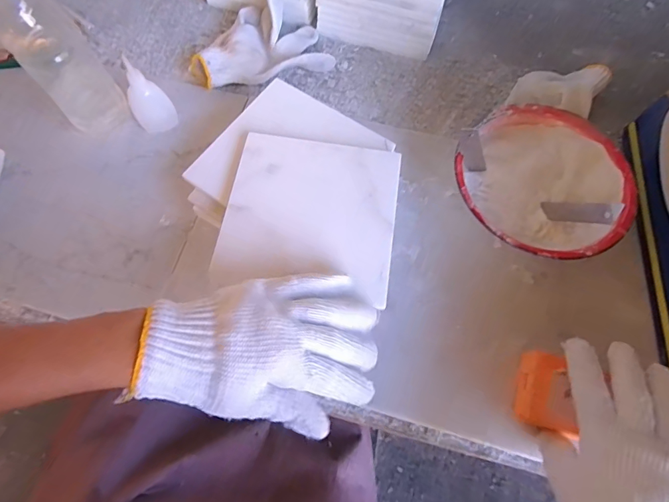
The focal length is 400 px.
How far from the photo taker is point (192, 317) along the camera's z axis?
26.3 centimetres

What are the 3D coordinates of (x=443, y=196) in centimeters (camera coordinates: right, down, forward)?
(11.6, -6.0, 44.2)

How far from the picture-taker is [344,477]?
0.46 m

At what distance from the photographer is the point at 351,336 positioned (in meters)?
0.31

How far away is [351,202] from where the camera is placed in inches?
14.45

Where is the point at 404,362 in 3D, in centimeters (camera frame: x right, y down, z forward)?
(6.5, 10.4, 39.1)

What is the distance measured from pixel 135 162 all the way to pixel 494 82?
1.472 ft

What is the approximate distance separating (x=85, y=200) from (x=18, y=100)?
0.16 meters

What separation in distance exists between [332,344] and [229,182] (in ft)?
0.59

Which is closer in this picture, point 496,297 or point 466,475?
point 496,297

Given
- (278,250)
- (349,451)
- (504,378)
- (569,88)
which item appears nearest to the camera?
(278,250)

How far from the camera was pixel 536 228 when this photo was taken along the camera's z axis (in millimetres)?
406

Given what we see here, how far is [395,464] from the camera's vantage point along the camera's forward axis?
3.512 ft

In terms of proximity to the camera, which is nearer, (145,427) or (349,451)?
(145,427)

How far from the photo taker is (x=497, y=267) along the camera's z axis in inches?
16.58

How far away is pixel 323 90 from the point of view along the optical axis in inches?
19.42

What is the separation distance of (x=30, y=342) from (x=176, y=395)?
3.61 inches

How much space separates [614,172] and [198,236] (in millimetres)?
423

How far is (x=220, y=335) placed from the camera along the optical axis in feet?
0.84

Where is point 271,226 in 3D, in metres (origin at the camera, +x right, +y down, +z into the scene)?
(-0.057, -0.022, 0.353)

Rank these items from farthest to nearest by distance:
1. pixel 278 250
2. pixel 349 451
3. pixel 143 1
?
1. pixel 143 1
2. pixel 349 451
3. pixel 278 250

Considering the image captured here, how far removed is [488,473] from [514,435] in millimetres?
839

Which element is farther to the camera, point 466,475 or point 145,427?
point 466,475
